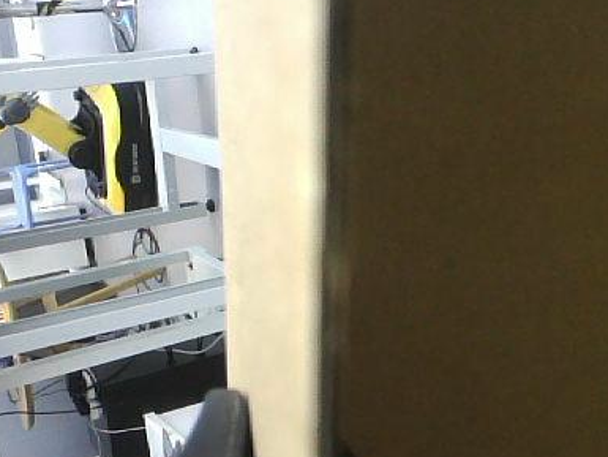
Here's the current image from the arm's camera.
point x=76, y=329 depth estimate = 1.93 meters
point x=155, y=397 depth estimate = 2.48 meters
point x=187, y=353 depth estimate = 2.54 meters
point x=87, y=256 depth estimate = 4.02 meters
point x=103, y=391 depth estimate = 2.39 meters
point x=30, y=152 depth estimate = 4.83 meters
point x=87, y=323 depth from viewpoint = 1.95 meters
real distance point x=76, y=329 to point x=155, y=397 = 0.63 meters
